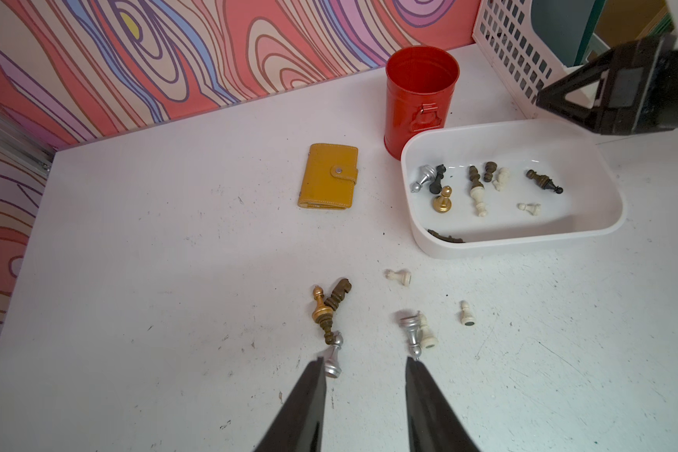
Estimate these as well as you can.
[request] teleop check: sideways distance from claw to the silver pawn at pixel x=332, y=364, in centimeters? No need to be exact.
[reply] Left 3 cm
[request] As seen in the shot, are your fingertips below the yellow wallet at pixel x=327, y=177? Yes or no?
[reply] Yes
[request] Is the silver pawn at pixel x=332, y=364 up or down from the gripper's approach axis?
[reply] Down
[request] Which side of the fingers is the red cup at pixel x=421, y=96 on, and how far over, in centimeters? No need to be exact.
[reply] Right 7 cm
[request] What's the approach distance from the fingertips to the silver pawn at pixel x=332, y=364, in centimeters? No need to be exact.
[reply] Roughly 12 cm
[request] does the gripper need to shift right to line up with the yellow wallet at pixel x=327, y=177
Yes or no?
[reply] No
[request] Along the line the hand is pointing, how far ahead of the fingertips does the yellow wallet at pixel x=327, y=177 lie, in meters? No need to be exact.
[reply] Roughly 0.31 m
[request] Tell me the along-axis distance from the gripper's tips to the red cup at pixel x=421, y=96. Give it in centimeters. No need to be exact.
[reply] Roughly 29 cm
